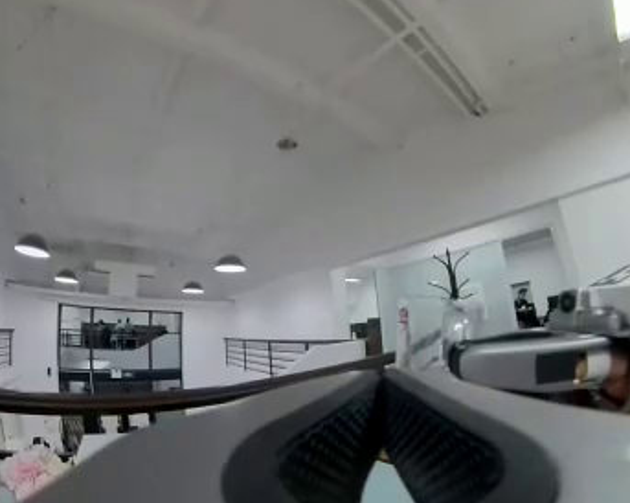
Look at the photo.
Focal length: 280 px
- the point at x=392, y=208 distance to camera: 349 cm.
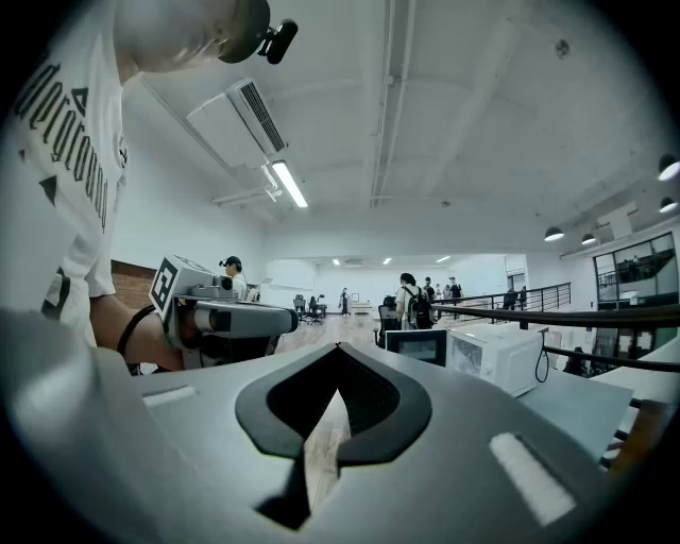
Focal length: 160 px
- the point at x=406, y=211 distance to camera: 376 cm.
